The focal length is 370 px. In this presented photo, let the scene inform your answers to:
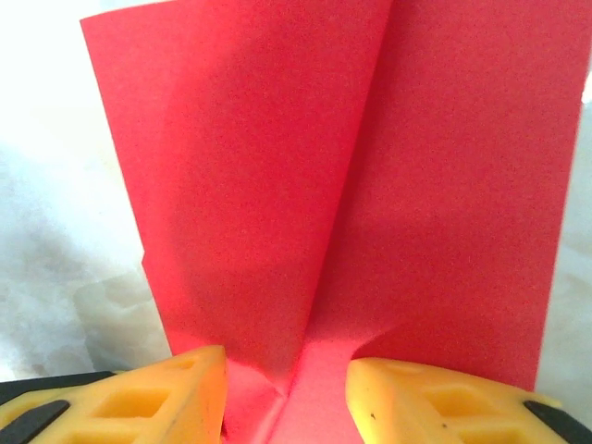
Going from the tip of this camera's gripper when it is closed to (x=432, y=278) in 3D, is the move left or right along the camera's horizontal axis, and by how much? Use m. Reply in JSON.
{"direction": "right", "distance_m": 0.024}

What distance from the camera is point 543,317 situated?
0.062 metres

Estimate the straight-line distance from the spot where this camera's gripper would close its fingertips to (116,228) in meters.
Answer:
0.059

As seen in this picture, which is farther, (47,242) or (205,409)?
(47,242)

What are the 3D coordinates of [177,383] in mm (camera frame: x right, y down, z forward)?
(-23, 31, 70)

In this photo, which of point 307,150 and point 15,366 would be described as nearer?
point 307,150

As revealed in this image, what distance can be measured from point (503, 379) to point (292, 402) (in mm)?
48

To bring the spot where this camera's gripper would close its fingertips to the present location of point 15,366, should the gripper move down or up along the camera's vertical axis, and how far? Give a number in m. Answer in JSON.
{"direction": "down", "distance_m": 0.022}

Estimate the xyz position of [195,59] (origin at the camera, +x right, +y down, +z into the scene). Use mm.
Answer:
(-19, -32, 69)

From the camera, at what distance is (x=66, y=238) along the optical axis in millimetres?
103

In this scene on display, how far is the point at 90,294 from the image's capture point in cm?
10.9

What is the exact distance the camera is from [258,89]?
2.65 inches

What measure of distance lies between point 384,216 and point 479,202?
16 millimetres

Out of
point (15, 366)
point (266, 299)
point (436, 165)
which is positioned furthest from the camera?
point (15, 366)

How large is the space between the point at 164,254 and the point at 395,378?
5.9 centimetres

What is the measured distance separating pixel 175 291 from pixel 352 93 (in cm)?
6.3

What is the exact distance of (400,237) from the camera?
0.214 ft

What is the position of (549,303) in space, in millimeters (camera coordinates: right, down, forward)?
(43, 13, 60)

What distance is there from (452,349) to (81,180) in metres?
0.094

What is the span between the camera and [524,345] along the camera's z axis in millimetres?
64

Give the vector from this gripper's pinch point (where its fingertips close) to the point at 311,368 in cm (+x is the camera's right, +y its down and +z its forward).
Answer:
(0.3, -0.2, -0.9)

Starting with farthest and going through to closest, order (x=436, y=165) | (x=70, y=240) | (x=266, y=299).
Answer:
(x=70, y=240), (x=266, y=299), (x=436, y=165)

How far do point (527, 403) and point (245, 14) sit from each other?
84 millimetres

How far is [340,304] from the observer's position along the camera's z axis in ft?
0.246

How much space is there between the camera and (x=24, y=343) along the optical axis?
0.136 m

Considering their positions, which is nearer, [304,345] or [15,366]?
[304,345]

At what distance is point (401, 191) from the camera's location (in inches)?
2.46
